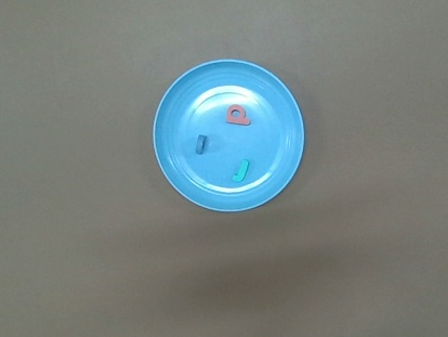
The estimated width of the blue plate is 19.8 centimeters.
